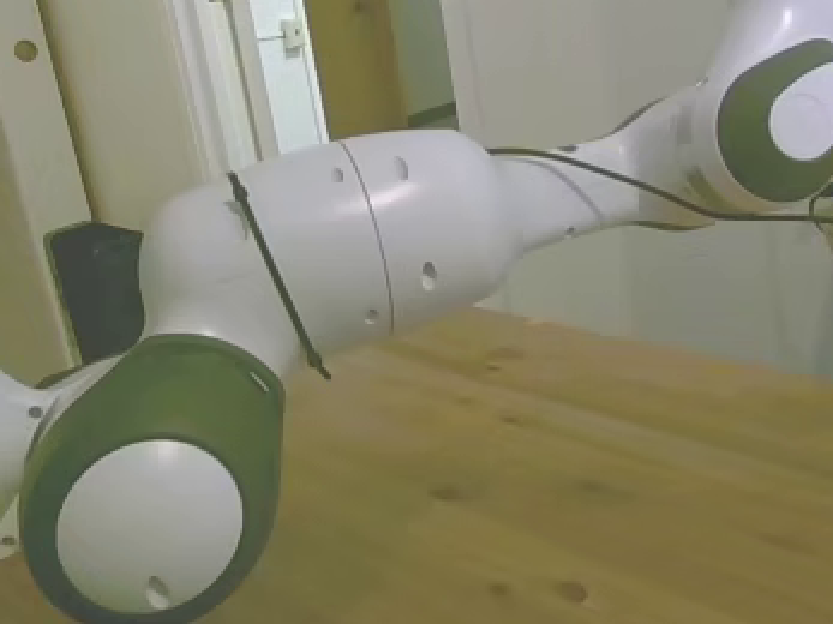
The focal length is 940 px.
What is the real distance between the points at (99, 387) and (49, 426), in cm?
4.2
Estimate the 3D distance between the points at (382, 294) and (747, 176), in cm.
22.6
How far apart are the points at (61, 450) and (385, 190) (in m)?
0.178
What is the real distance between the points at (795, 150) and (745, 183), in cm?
3.5
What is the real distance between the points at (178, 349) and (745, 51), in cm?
36.3
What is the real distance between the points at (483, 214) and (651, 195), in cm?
19.1
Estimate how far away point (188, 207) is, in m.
0.453
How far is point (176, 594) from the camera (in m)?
0.376
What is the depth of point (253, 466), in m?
0.397
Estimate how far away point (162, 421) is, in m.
0.382
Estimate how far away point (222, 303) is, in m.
0.438
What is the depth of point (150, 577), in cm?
36.9
